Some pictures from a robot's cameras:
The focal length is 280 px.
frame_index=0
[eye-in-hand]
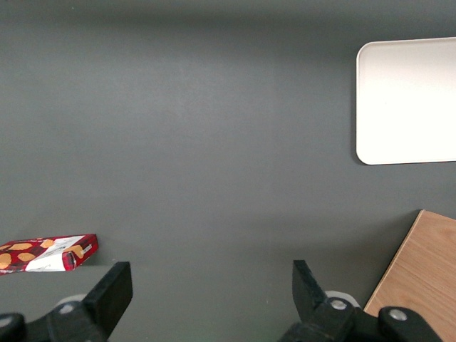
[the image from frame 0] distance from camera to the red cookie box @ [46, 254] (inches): 23
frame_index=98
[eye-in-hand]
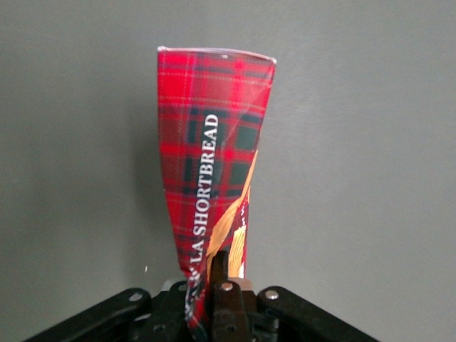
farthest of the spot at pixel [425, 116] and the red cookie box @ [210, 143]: spot at pixel [425, 116]
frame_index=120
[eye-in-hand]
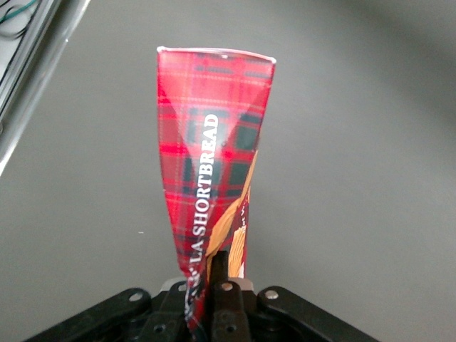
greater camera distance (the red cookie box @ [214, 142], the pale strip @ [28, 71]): pale strip
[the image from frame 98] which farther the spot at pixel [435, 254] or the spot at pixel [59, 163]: spot at pixel [435, 254]
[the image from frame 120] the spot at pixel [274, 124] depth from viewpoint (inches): 20
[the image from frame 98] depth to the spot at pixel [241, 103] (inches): 4
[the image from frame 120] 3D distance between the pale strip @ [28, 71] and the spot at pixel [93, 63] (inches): 5
